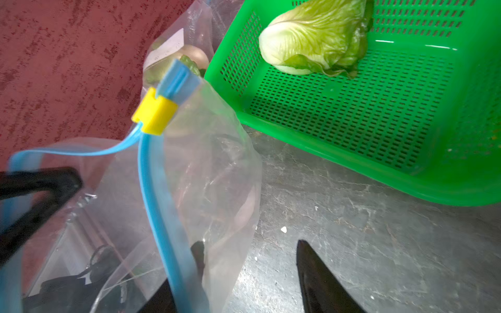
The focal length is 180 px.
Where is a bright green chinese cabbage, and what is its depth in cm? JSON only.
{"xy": [314, 39], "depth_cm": 25.3}
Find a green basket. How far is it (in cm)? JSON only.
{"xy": [406, 123], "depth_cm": 25.2}
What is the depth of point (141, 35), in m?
0.510
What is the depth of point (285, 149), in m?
0.316
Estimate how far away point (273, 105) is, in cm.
34.6
